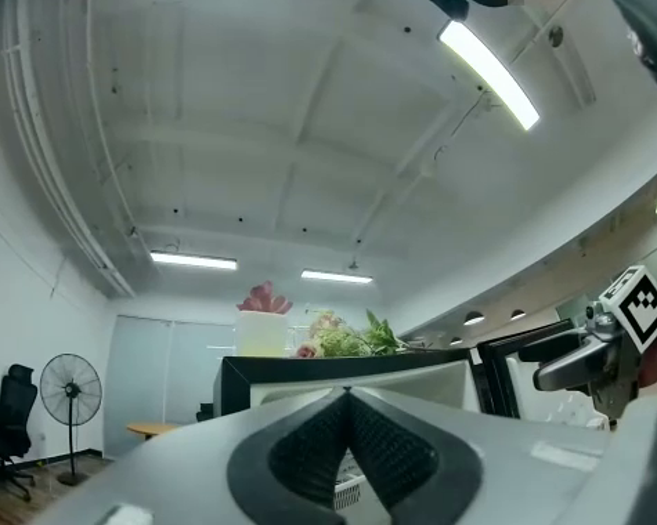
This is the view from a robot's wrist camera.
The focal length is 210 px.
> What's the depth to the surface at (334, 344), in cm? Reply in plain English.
Measured from the camera, the surface at (334, 344) is 25.9 cm away.
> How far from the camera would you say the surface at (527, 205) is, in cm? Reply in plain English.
In this image, the depth of the surface at (527, 205) is roughly 240.1 cm.
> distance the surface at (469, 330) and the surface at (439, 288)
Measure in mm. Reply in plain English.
Going straight from the surface at (469, 330) to the surface at (439, 288) covers 1873 mm.
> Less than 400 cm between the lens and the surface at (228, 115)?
Yes
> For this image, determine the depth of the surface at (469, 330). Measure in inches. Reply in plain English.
From the lens, the surface at (469, 330) is about 172.2 in away.
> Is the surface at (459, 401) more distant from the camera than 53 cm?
No
